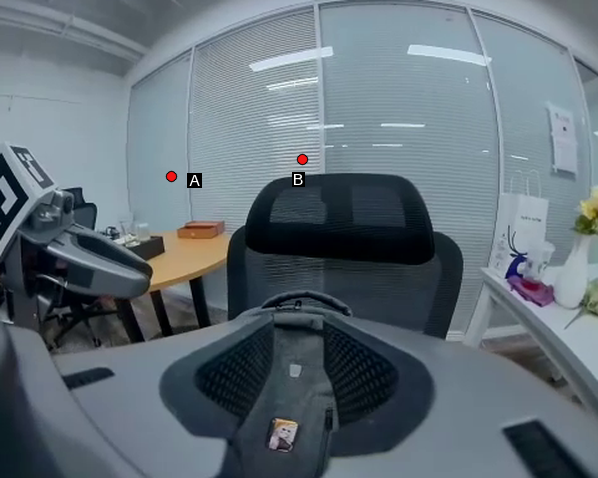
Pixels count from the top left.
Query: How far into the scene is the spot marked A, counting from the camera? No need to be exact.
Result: 145 centimeters
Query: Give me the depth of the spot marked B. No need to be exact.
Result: 111 centimeters
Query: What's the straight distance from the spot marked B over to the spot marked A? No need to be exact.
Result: 123 centimeters
